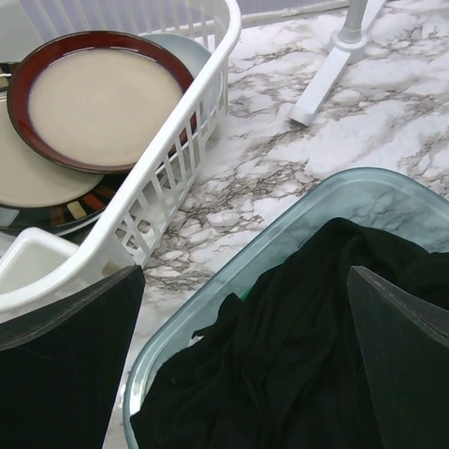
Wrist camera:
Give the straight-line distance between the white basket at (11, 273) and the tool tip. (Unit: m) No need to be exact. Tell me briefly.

0.26 metres in a straight line.

